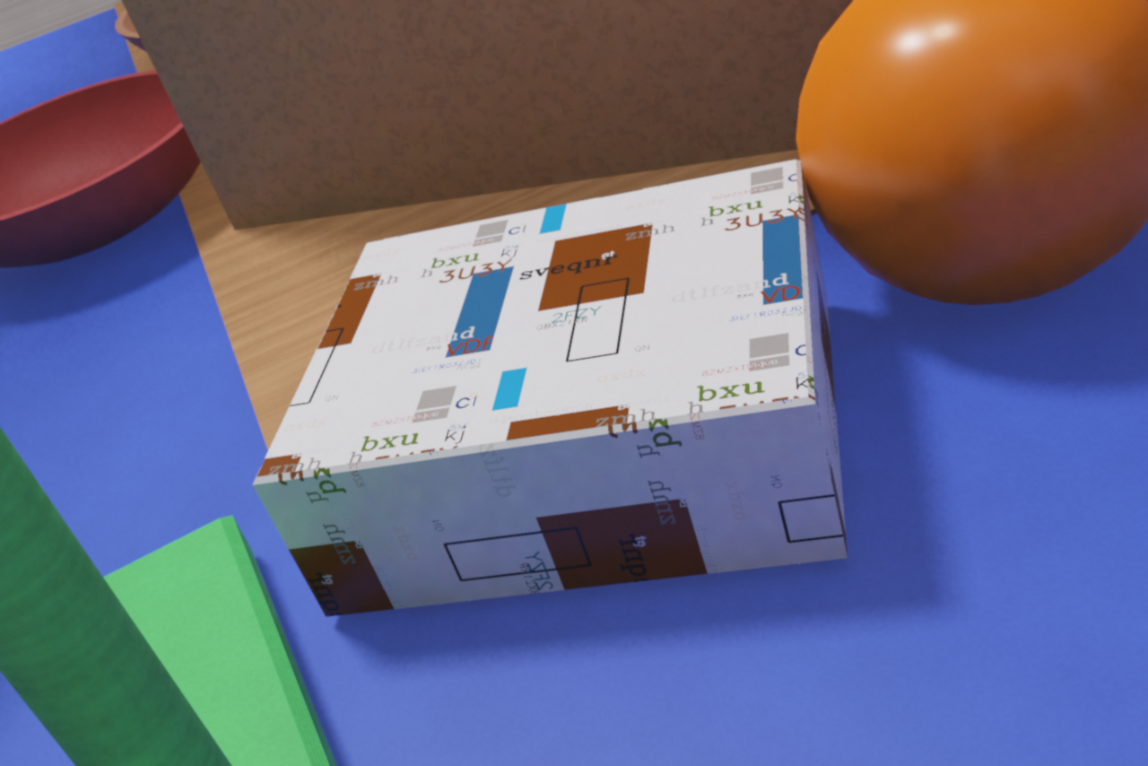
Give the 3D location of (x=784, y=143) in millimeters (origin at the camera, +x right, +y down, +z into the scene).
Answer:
(50, -57, 301)

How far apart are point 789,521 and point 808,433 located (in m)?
0.017

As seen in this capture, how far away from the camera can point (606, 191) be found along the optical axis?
0.312m

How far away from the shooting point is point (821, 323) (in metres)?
0.216

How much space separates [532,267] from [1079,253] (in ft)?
0.303

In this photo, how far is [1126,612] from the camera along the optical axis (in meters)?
0.172

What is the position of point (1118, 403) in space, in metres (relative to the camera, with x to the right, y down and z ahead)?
(0.088, 0.003, 0.205)

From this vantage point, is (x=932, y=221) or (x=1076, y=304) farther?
(x=1076, y=304)

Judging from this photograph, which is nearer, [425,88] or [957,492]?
[957,492]

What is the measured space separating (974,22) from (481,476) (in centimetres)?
10.5

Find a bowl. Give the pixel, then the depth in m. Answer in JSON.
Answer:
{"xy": [82, 153], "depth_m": 0.414}

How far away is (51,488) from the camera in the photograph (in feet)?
0.900

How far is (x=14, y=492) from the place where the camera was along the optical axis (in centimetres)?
12.2

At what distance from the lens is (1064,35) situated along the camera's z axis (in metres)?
0.196

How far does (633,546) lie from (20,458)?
0.096 metres

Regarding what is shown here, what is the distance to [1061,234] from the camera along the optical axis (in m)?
0.203

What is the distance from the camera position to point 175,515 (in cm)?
25.3

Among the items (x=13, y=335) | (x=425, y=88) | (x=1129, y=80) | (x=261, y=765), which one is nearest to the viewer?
(x=261, y=765)
